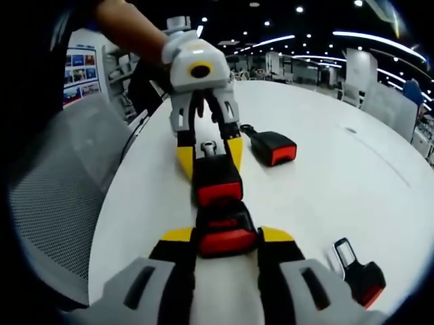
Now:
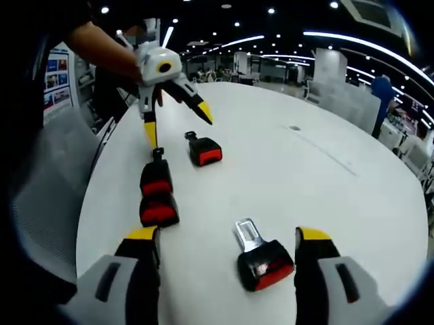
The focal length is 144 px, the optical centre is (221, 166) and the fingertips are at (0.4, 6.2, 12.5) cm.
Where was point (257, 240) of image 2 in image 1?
[353, 263]
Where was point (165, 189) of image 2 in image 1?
[233, 195]
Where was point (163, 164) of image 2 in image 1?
[224, 160]
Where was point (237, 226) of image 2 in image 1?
[334, 247]
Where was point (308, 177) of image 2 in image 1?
[377, 185]
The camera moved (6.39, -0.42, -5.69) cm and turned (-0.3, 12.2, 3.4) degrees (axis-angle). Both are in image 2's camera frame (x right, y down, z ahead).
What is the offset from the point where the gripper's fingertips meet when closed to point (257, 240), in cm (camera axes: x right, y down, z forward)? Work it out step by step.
Match in image 1: (353, 263)
Lens distortion: too large to triangulate
Estimated depth ~ 14.0 cm
Right of the camera ~ 3.9 cm
Down from the camera ~ 8.2 cm
From the fingertips = (right, down, depth) - fingertips = (3.9, 8.2, 14.0) - (0.4, 6.2, 12.5) = (3.5, 2.0, 1.5) cm
Between the fingers? no
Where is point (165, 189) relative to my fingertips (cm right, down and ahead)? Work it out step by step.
Match in image 1: (233, 195)
Lens distortion: too large to triangulate
Estimated depth ~ 19.2 cm
Right of the camera ~ -8.1 cm
Down from the camera ~ 3.3 cm
From the fingertips = (right, down, depth) - fingertips = (-8.1, 3.3, 19.2) - (0.4, 6.2, 12.5) = (-8.5, -2.9, 6.7) cm
Between the fingers? no
